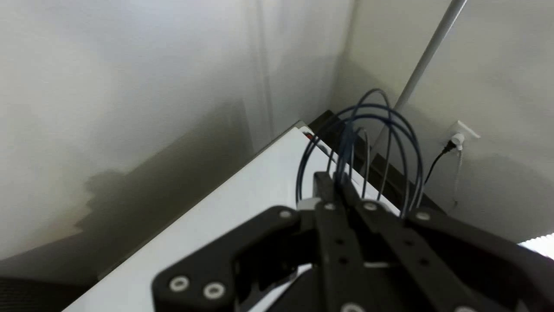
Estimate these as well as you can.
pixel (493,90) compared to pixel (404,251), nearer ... Pixel (404,251)
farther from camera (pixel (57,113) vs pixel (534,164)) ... Pixel (534,164)
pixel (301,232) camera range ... 0.120 metres
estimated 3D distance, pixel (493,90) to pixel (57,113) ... 0.871 metres
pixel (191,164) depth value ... 0.909 metres
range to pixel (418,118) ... 0.962 metres
